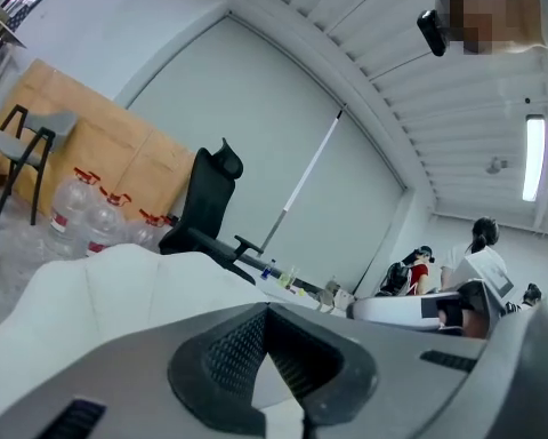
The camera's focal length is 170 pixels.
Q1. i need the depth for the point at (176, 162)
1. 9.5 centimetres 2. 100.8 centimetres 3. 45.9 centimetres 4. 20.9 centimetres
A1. 2. 100.8 centimetres

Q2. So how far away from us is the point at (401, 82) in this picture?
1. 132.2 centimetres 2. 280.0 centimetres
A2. 1. 132.2 centimetres

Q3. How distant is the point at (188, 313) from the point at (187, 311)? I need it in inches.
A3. 0.3 inches

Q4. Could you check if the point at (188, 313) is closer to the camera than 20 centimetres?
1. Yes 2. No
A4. 2. No

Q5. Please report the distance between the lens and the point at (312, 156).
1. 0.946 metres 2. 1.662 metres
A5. 2. 1.662 metres

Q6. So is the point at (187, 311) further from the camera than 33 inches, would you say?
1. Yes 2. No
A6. 2. No

